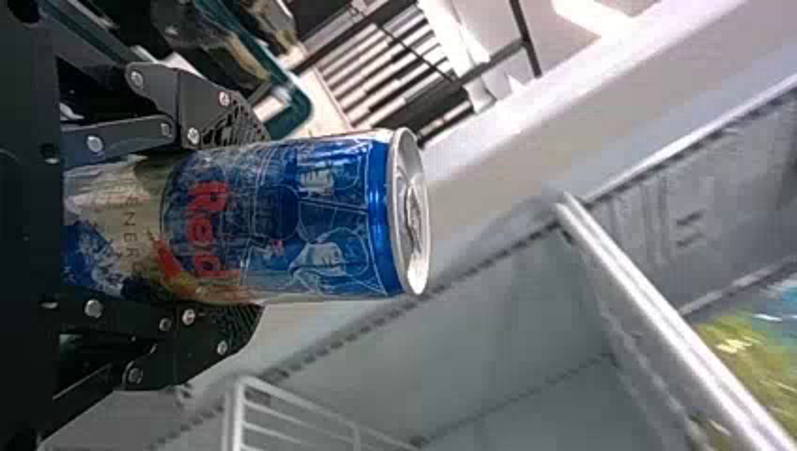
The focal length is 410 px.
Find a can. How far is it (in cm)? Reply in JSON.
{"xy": [282, 220], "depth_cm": 11.2}
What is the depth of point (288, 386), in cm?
36.6
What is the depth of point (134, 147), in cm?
11.1
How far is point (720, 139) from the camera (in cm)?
29.1
